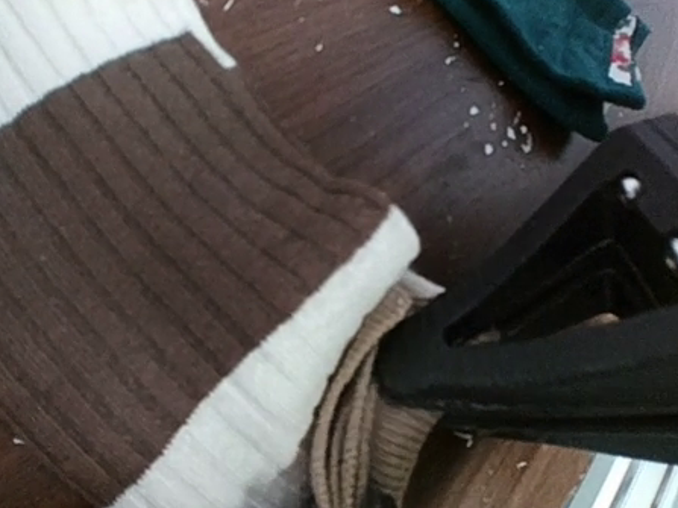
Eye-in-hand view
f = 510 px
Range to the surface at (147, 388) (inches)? About 3.3 inches
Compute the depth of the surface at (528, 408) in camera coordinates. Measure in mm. About 86 millimetres
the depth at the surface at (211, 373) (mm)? About 88 millimetres
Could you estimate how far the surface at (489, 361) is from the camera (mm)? About 91 millimetres
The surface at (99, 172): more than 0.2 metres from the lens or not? No
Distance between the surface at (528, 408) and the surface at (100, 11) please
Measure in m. About 0.116 metres
